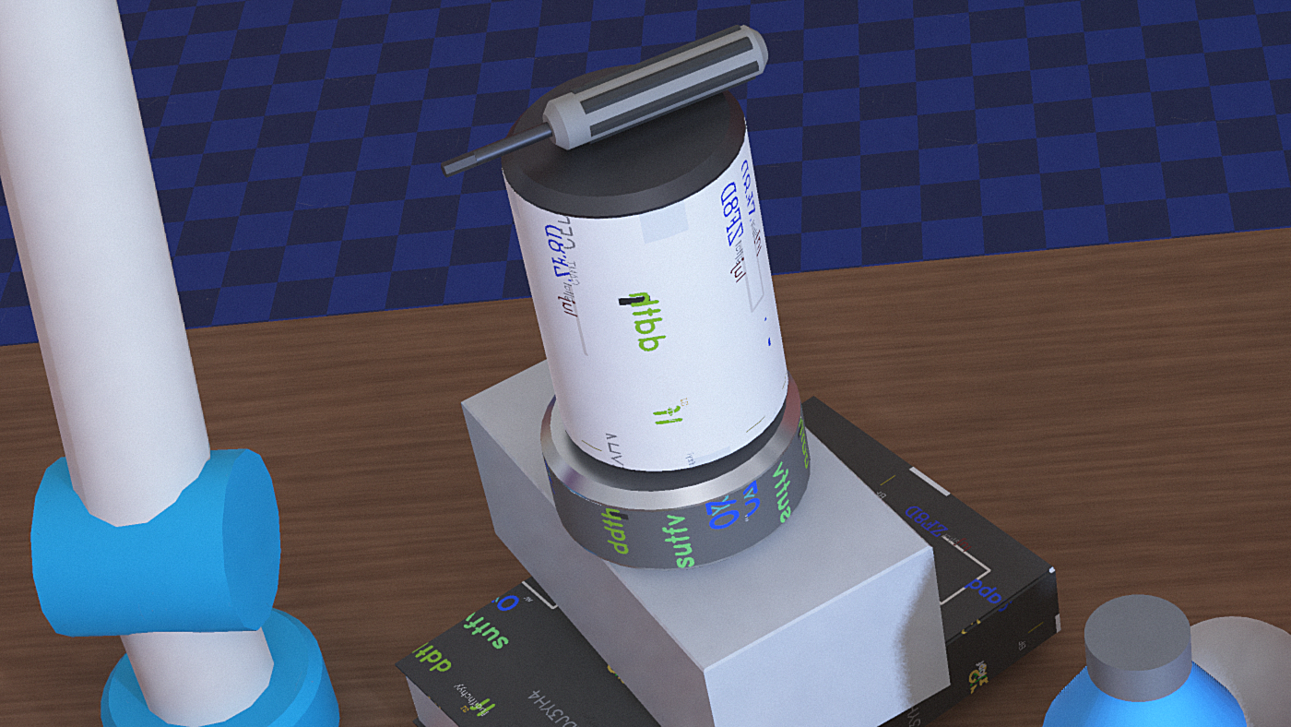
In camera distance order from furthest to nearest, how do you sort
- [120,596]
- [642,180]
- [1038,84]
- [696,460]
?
1. [1038,84]
2. [120,596]
3. [696,460]
4. [642,180]

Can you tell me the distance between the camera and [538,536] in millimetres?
983

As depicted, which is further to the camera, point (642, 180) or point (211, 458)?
point (211, 458)

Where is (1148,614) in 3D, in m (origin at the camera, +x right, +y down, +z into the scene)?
(0.144, 0.072, 0.820)

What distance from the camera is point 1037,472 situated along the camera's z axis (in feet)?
3.529

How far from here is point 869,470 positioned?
3.383 ft

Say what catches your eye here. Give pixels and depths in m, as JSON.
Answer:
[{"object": "screwdriver", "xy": [636, 94], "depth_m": 0.841}]

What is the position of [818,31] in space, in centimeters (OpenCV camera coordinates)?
(15.5, -29.7, 256.6)

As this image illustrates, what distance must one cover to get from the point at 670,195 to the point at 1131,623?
18.1cm

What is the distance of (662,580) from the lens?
2.990ft

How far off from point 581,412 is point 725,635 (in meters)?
0.082

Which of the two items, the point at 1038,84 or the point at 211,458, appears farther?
the point at 1038,84

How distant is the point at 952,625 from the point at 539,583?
0.148 metres

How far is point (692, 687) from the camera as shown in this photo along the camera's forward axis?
2.943 ft

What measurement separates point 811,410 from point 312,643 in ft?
0.665

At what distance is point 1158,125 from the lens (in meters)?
2.383

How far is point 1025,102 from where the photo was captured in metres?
2.436

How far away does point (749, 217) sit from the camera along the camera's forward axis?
0.855m
